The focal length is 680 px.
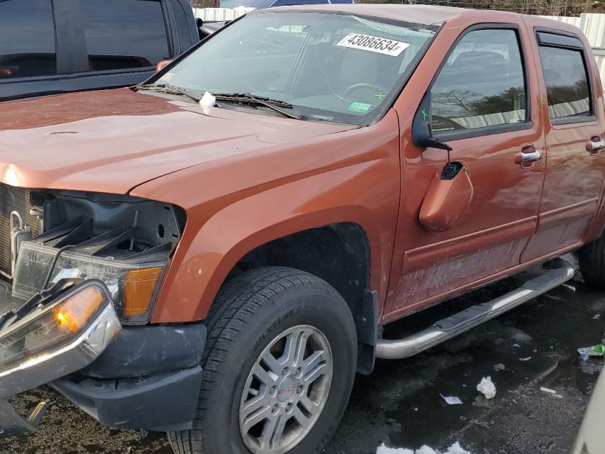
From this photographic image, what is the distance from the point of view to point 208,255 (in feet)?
7.17

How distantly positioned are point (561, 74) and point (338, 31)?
151 cm

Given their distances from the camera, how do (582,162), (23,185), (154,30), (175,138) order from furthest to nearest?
(154,30) → (582,162) → (175,138) → (23,185)

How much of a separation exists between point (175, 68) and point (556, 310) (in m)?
3.07

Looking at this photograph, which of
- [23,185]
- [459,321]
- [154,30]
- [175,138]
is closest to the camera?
[23,185]

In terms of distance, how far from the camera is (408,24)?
3.38m

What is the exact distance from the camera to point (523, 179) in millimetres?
3599

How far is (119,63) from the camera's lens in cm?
473

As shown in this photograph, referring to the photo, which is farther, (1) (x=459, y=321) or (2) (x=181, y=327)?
(1) (x=459, y=321)

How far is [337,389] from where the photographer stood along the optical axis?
2.78 meters

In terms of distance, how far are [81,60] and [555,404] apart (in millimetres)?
3564

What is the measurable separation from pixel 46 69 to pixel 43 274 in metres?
2.60

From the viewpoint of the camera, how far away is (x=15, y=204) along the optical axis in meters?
2.50

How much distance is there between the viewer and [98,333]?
1972mm

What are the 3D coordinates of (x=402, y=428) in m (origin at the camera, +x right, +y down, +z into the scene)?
(0.46, 0.92, 3.18)

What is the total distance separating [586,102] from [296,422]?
2.83 metres

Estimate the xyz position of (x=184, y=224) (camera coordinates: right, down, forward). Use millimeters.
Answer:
(-380, -8, 2159)

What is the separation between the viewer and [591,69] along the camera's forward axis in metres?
4.42

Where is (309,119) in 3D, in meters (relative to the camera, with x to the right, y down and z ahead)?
(0.03, -0.46, 2.93)

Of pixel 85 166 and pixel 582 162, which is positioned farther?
pixel 582 162

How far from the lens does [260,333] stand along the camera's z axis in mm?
2346

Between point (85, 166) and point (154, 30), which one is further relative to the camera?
point (154, 30)

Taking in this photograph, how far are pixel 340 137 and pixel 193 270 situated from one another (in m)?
0.87
